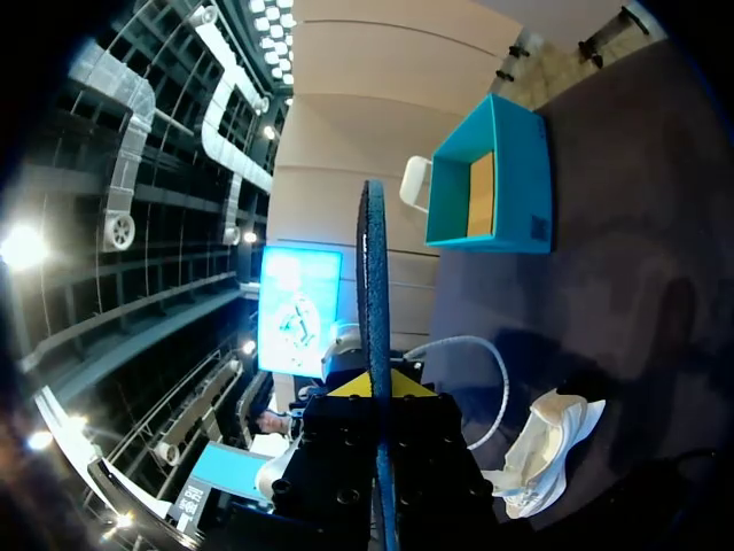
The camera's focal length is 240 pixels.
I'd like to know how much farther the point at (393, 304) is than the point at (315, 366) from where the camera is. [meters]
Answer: 0.36
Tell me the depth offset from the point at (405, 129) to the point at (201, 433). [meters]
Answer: 1.62
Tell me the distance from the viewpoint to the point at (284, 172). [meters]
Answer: 1.80
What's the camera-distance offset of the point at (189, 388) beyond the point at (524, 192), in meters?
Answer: 3.35
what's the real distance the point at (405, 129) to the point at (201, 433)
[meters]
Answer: 6.68
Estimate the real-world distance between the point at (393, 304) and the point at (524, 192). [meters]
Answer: 1.91
